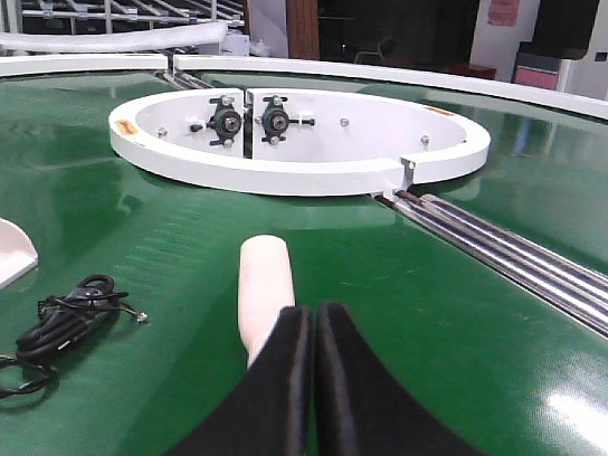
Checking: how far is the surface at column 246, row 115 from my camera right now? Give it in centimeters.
117.7 centimeters.

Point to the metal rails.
column 534, row 264

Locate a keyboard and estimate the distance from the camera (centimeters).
This photo doesn't show any keyboard.

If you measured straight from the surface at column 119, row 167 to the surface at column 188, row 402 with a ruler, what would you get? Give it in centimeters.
48.5 centimeters.

